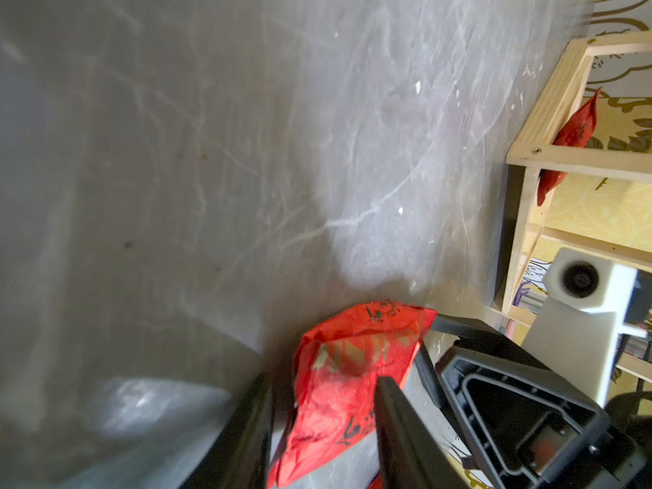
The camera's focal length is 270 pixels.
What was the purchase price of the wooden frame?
The photo cannot show that.
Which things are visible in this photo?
Red packets, a grey surface, a wooden frame, black gripper fingers, and white and black equipment.
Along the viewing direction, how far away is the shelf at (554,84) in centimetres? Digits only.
27.2
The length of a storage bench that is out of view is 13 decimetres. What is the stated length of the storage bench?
The stated length of the storage bench is 13 decimetres.
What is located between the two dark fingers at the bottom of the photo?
A red packet is located between the two dark fingers.
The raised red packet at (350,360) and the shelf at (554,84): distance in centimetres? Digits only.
33.6
